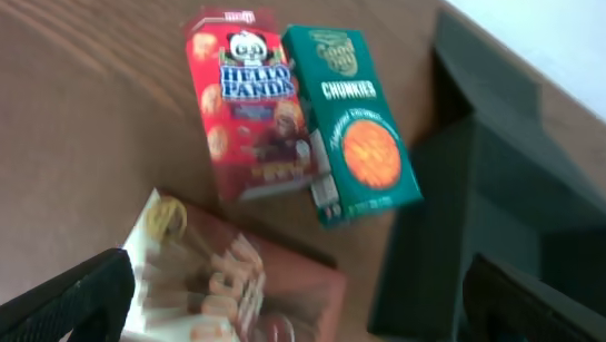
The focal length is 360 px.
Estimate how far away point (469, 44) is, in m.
0.494
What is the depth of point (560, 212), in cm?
36.5
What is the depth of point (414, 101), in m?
0.397
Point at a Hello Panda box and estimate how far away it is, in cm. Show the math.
Location: (245, 84)
Opposite edges: (228, 10), (270, 192)
Span in pixels = √((270 - 228)² + (192 - 10)²) = 187 px
True span ≈ 14.2 cm
Depth = focal length · true span / span in pixels = 360 · 14.2 / 187 = 27.3 cm
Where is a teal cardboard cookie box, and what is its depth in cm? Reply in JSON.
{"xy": [364, 185], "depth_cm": 27.3}
